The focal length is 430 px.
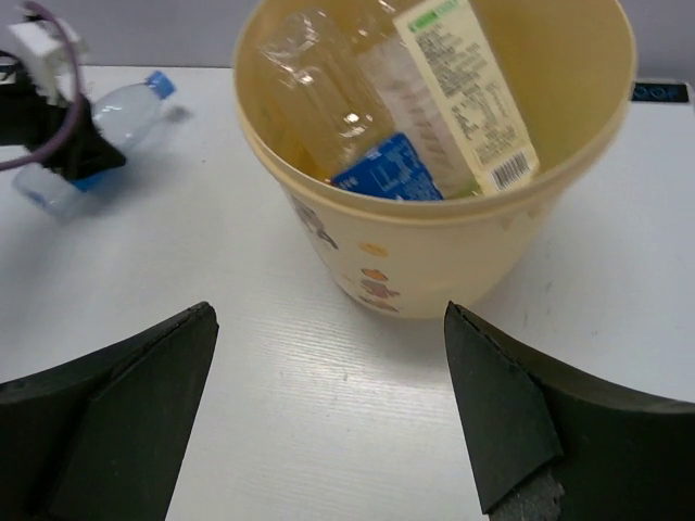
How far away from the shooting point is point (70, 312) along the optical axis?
1.614 feet

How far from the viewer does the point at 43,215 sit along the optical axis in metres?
0.556

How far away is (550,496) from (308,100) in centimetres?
27.8

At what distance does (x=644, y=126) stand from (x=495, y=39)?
28.0 cm

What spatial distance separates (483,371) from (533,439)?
0.030 metres

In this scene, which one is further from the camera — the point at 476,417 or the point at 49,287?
the point at 49,287

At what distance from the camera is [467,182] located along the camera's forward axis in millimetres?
293

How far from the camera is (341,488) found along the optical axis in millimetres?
380

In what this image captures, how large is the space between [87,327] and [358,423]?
32.8 centimetres

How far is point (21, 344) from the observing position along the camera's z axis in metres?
0.483

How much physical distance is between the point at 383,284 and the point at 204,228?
278 millimetres

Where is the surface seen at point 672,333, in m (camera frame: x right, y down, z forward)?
(0.306, 0.063, 0.396)

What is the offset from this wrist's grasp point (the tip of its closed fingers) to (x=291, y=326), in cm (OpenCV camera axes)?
(-5.3, 4.6, 30.0)

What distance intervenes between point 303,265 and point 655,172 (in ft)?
1.330

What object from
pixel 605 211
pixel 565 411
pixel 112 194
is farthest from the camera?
pixel 112 194

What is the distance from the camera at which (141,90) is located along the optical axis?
61.7cm

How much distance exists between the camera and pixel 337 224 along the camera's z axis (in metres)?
0.252

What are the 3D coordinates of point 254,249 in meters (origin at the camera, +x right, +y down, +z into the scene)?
(-0.108, -0.021, 0.494)

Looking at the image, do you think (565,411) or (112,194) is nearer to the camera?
(565,411)

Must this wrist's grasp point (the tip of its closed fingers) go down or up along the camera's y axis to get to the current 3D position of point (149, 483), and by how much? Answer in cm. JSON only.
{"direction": "down", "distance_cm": 3.6}

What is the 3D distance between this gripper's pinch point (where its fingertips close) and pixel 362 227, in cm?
10.1

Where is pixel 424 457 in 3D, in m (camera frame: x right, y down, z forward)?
(0.069, 0.172, 0.382)

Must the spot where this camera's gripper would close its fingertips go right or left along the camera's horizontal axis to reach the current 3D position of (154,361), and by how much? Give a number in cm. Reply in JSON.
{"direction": "left", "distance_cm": 4.1}

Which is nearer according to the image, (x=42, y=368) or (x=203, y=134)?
(x=42, y=368)

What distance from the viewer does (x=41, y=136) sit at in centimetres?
45.2

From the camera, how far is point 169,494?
0.114 m

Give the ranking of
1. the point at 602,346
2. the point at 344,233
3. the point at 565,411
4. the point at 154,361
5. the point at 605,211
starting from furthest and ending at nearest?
the point at 605,211 > the point at 602,346 > the point at 344,233 > the point at 154,361 > the point at 565,411
